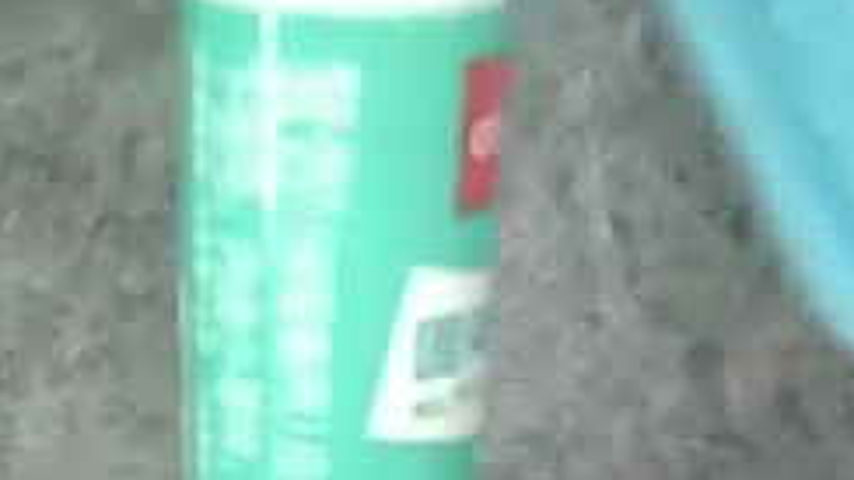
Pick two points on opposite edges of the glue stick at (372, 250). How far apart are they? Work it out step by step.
Actual size ≈ 2.1 cm
Endpoints: (183, 250), (495, 250)
Size in pixels = 495 − 183 = 312 px
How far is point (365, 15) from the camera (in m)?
0.091
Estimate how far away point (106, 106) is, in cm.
18.7
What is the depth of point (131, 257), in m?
0.193
